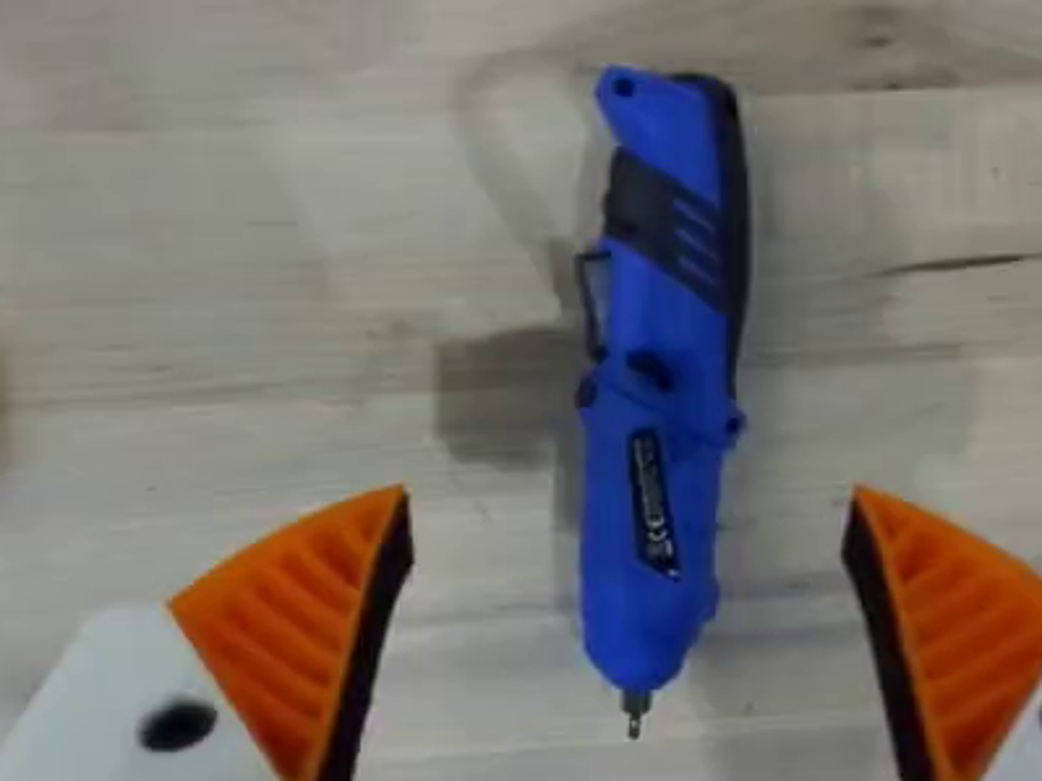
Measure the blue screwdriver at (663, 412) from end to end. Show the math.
Physical span ≈ 20.2 cm
Endpoints: (663, 77), (663, 683)
Apparent span = 683 - 77 = 606 px
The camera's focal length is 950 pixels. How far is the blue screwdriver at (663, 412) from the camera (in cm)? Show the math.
Depth = focal length · physical span / apparent span = 950 · 20.2 / 606 = 31.7 cm
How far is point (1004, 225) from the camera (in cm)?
34.3
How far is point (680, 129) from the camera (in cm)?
29.0
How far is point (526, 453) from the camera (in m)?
0.355
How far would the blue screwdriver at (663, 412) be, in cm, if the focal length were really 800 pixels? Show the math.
Depth = focal length · physical span / apparent span = 800 · 20.2 / 606 = 26.7 cm
